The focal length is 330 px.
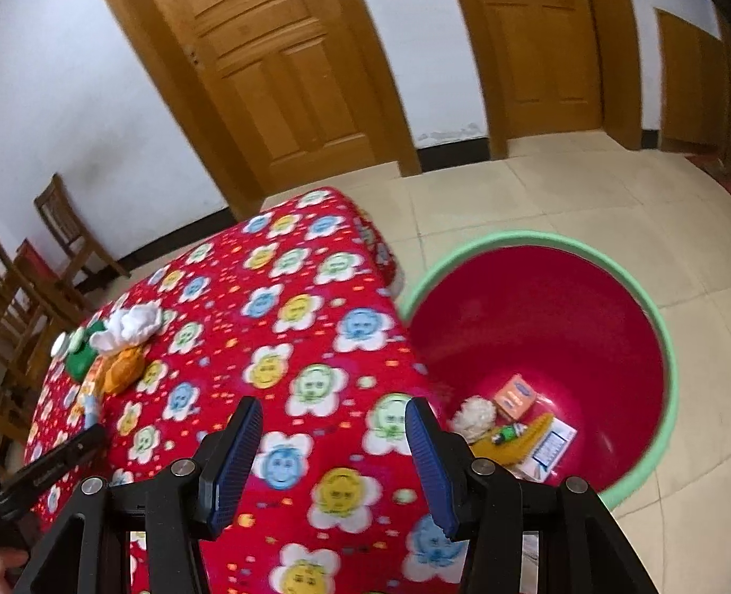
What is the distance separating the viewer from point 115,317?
27.2 centimetres

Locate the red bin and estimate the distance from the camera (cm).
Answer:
[546, 338], 34.0 cm

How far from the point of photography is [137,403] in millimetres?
239

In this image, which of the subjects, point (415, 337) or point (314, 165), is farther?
point (314, 165)

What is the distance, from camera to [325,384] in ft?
0.655

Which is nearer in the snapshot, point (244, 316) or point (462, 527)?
point (462, 527)

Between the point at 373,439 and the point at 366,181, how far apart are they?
152.5 centimetres

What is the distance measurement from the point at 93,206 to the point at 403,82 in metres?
1.868

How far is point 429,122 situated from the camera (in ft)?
4.215

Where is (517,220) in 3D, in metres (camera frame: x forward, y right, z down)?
(1.086, 0.555, -0.282)

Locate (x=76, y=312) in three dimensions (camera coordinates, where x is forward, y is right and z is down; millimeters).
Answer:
(1180, -1452, 47)

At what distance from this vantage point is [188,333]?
281 millimetres

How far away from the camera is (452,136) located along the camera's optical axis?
1332mm

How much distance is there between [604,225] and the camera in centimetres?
94.9

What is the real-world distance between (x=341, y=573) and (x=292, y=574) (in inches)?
1.11

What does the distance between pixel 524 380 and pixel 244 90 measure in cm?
165.6

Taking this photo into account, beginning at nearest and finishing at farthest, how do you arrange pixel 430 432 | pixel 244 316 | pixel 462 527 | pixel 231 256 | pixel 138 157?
pixel 462 527
pixel 430 432
pixel 244 316
pixel 231 256
pixel 138 157

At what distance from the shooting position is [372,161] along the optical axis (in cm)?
161.4
